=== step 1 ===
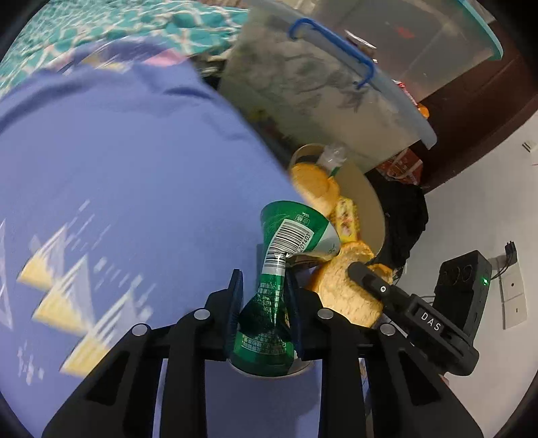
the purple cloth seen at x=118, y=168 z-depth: 15.2cm
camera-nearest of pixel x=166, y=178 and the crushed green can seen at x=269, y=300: the crushed green can seen at x=269, y=300
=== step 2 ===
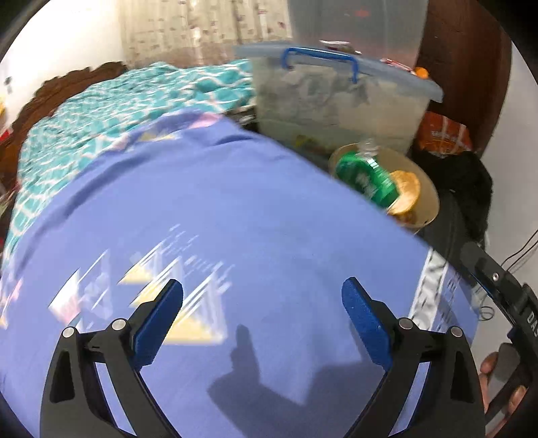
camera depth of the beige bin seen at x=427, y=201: 29.5cm
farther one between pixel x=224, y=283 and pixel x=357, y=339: pixel x=224, y=283
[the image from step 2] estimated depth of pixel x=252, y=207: 25.1cm
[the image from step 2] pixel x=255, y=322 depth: 16.7cm
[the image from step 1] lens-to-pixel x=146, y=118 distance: 18.6cm
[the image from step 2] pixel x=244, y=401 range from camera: 12.3cm
